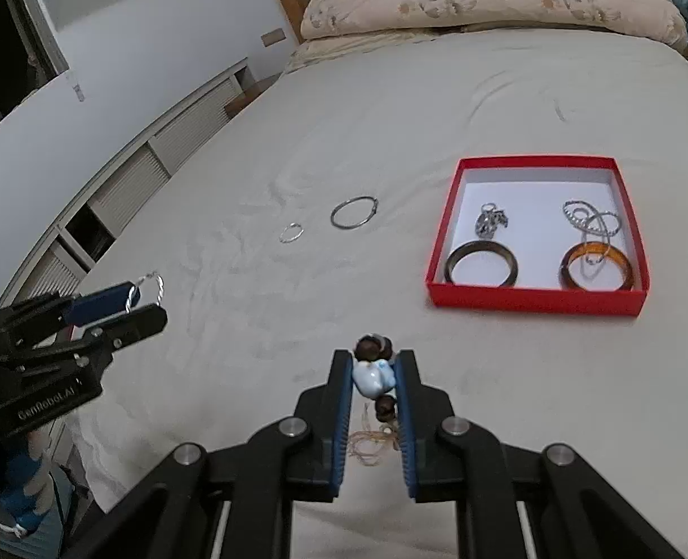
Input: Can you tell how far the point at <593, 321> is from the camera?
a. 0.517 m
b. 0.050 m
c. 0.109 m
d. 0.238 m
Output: d.
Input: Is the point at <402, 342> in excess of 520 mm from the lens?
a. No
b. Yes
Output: a.
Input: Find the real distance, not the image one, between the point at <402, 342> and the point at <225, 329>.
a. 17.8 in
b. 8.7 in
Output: b.
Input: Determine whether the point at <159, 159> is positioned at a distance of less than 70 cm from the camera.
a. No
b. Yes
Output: a.
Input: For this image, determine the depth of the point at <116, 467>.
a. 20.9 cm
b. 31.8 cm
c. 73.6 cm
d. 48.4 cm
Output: b.
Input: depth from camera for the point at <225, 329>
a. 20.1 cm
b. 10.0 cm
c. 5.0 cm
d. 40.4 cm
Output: d.
